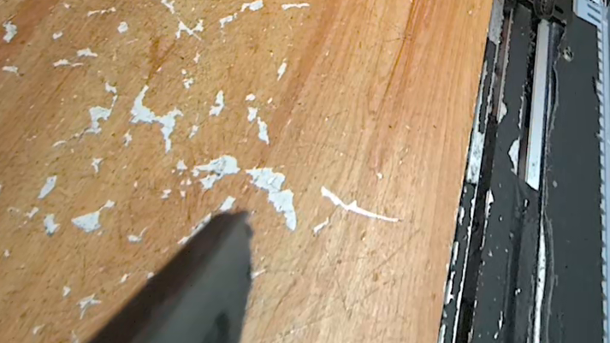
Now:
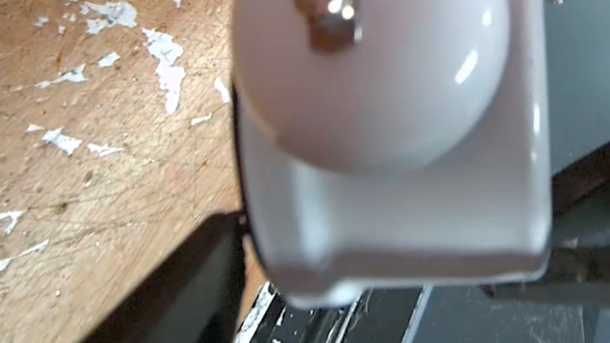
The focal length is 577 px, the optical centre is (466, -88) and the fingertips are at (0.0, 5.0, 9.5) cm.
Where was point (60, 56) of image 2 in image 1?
[189, 214]
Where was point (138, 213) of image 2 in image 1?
[296, 319]
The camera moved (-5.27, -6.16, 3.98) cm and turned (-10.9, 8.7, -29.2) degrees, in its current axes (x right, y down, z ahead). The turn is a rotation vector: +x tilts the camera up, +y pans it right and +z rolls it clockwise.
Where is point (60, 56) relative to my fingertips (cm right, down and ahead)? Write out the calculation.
Match in image 1: (189, 214)
Lens distortion: small, but non-square pixels can throw off triangulation
Estimated depth ≈ 23.3 cm
Right of the camera ≈ -16.5 cm
Down from the camera ≈ 5.5 cm
From the fingertips = (right, down, depth) − fingertips = (-16.5, 5.5, 23.3) − (0.0, 5.0, 9.5) = (-16.5, 0.5, 13.8) cm
Between the fingers? no
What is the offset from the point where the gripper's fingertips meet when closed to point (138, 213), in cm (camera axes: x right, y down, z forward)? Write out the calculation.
Match in image 1: (296, 319)
Lens distortion: small
With the camera's turn undone = (296, 319) rotated by (10.9, -8.7, 29.2) degrees = (67, 53)
Parallax in y = 53 − 213 = -160 px
Pixels from centre = 53 − (-88) = 141 px
Depth = (focal length × move down − pixels from centre × move ahead) / parallax = (577 × (-6.16) − 141 × 3.98) / (-160) = (-3554.32 − 561.18) / (-160) = -4115.5 / (-160) = 25.7 cm
Right of the camera ≈ -14.7 cm
Down from the camera ≈ 12.6 cm
From the fingertips = (right, down, depth) − fingertips = (-14.7, 12.6, 25.7) − (0.0, 5.0, 9.5) = (-14.7, 7.6, 16.2) cm
Between the fingers? no
